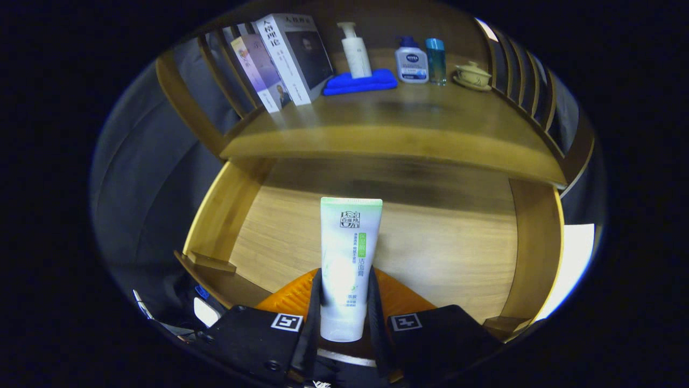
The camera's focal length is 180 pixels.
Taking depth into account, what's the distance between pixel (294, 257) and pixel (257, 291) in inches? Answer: about 3.6 inches
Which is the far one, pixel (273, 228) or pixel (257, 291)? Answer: pixel (273, 228)
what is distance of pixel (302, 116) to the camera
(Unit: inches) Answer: about 9.7 inches
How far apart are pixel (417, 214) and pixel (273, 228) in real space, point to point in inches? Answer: about 9.6 inches
